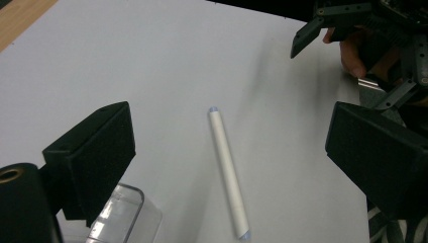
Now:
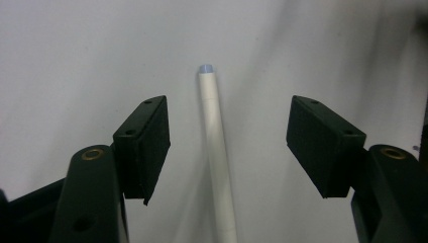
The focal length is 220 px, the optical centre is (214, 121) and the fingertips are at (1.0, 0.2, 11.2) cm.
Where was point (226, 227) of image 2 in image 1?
[236, 205]
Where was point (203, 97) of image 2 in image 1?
[213, 127]
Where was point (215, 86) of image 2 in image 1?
[220, 119]
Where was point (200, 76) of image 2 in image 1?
[210, 114]
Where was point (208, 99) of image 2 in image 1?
[216, 127]
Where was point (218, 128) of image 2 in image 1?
[225, 144]
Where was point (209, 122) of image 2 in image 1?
[219, 142]
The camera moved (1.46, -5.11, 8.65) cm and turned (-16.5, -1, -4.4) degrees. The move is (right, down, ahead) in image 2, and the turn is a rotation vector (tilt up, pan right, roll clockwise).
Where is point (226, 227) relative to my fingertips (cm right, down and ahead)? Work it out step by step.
Match in image 1: (236, 205)
Lens distortion: small
Without the rotation = (236, 205) rotated by (16.5, 1, 4.4) degrees = (235, 140)
Parallax in y = 140 - 227 = -87 px
Pixels from centre = 140 - 121 = 19 px
Depth = (focal length · move down - pixels from centre · move ahead) / parallax = (220 · (-5.11) - 19 · 8.65) / (-87) = (-1124.2 - 164.35) / (-87) = -1288.55 / (-87) = 14.8 cm
Right of the camera = (x - centre x) · depth / focal length = (226 - 214) · 14.8 / 220 = 0.8 cm
Down from the camera = (y - centre y) · depth / focal length = (227 - 121) · 14.8 / 220 = 7.1 cm
Offset = (right, down, depth) - fingertips = (0.8, 7.1, 14.8) - (1.0, 0.2, 11.2) = (-0.2, 6.9, 3.6) cm
Between the fingers? no
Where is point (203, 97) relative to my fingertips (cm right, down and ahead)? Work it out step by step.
Match in image 1: (213, 127)
Lens distortion: small
Without the rotation = (213, 127) rotated by (16.5, 1, 4.4) degrees = (219, 62)
Parallax in y = 62 - 97 = -35 px
Pixels from centre = 62 - 121 = -59 px
Depth = (focal length · move down - pixels from centre · move ahead) / parallax = (220 · (-5.11) - (-59) · 8.65) / (-35) = (-1124.2 - (-510.35)) / (-35) = -613.85 / (-35) = 17.5 cm
Right of the camera = (x - centre x) · depth / focal length = (203 - 214) · 17.5 / 220 = -0.9 cm
Down from the camera = (y - centre y) · depth / focal length = (97 - 121) · 17.5 / 220 = -1.9 cm
Offset = (right, down, depth) - fingertips = (-0.9, -1.9, 17.5) - (1.0, 0.2, 11.2) = (-1.9, -2.1, 6.3) cm
Between the fingers? no
